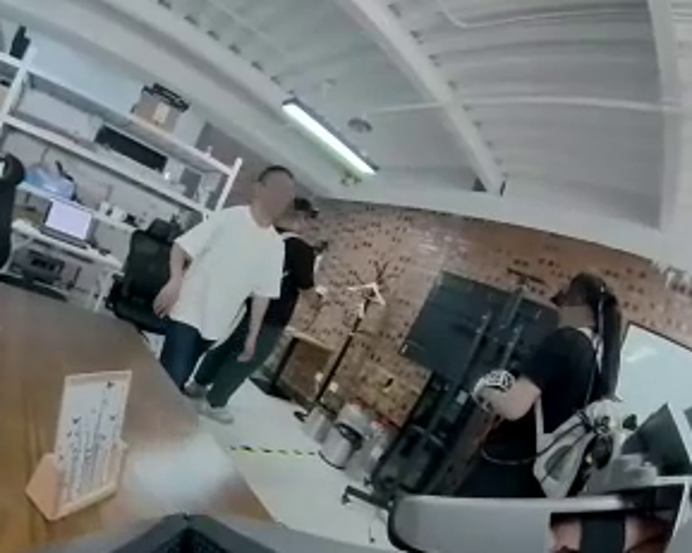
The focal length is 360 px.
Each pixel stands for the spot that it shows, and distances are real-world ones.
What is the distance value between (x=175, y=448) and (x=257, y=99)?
3.803 m

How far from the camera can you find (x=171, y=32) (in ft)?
8.619

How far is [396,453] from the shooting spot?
2.738 m

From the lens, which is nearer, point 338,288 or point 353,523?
point 353,523

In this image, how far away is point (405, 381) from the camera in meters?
3.042

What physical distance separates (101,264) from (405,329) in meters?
2.772

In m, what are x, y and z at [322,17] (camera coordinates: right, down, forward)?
(-0.035, -1.839, 2.442)

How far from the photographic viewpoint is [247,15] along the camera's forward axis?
8.357 feet

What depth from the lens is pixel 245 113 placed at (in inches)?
146.26

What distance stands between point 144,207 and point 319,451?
3388 mm

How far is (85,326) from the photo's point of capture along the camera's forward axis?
72.2 cm

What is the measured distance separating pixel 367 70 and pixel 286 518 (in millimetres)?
3231

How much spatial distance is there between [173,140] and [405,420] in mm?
2892

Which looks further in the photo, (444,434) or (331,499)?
(444,434)

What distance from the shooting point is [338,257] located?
448.7cm

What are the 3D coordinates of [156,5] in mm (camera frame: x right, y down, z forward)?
(-1342, -2382, 2478)

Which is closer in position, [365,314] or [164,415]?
[164,415]

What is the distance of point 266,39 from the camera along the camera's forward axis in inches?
109.93

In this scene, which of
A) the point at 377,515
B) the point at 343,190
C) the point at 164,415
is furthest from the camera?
the point at 343,190

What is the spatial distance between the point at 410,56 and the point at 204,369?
2663 mm

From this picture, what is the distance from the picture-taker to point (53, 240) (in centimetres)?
182.2

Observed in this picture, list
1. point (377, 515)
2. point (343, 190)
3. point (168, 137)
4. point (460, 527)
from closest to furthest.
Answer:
point (460, 527) → point (377, 515) → point (168, 137) → point (343, 190)

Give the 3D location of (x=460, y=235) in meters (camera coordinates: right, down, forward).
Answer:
(1.113, -0.395, 3.749)
